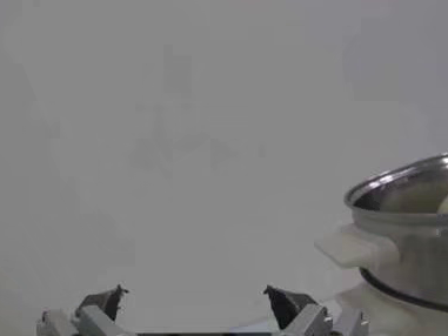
Operator: Longest side of the handle at (356, 248) — how long? [centimeters] Round it.
Robot: 7 cm.
